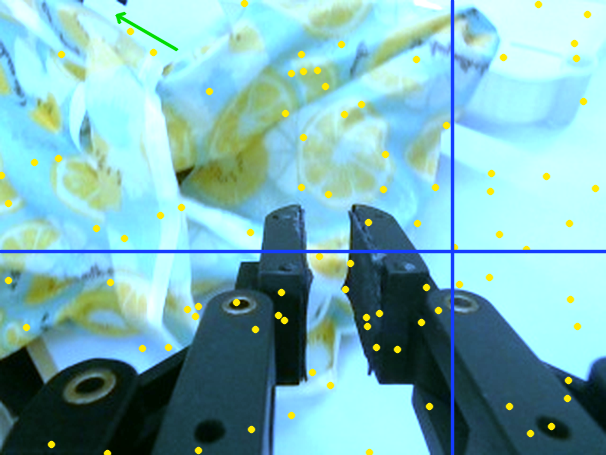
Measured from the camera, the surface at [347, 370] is 7.6 in away.
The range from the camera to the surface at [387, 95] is 7.1 in.
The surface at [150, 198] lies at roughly 5.7 in from the camera.
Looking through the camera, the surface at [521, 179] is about 8.9 in away.
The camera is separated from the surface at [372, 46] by 7.1 in.
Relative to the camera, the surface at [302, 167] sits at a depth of 7.5 in.
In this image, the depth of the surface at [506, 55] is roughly 11.1 in.
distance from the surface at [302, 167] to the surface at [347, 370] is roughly 3.8 in
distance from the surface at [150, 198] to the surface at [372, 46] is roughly 4.5 in
